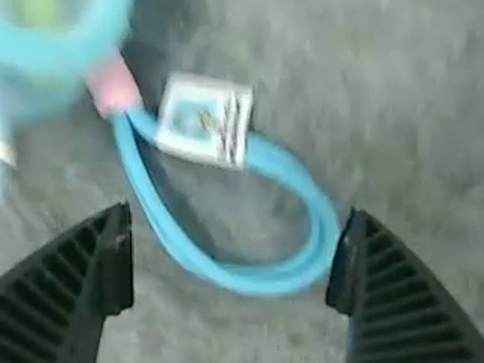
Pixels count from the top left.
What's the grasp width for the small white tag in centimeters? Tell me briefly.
The estimated width of the small white tag is 3.1 cm.

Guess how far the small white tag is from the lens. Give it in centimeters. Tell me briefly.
The depth of the small white tag is 23.1 cm.

